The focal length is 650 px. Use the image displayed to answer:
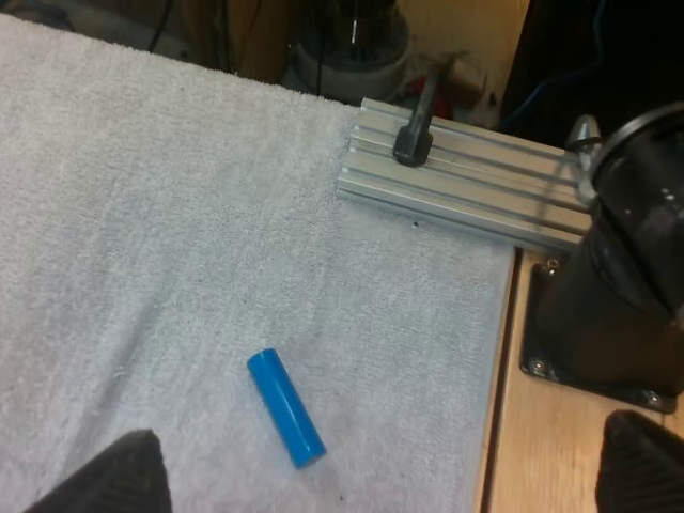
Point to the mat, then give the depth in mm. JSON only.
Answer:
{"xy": [160, 214], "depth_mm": 412}

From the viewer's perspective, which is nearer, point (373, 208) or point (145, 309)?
point (145, 309)

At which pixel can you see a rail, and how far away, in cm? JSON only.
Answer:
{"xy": [469, 186], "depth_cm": 42.7}

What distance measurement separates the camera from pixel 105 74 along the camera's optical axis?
471 mm

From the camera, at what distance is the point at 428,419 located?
35.9 centimetres

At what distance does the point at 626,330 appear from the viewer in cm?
32.3

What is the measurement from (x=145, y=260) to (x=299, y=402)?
132 millimetres

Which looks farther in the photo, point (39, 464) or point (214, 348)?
point (214, 348)

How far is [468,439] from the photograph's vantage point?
355 mm

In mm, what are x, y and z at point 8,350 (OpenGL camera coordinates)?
(-189, -44, -357)

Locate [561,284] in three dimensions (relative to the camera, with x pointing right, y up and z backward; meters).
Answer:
(0.111, -0.009, -0.352)

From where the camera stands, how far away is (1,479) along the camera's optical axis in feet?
1.06

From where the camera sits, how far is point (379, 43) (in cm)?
122.5

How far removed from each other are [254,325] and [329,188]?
0.11 metres

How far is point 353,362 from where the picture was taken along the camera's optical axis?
1.219ft

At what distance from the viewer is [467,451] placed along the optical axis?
1.152ft

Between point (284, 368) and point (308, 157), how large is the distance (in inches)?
6.15

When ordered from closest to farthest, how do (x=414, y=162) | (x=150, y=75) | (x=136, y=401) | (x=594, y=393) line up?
1. (x=136, y=401)
2. (x=594, y=393)
3. (x=414, y=162)
4. (x=150, y=75)

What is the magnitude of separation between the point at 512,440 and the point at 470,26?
3.893ft
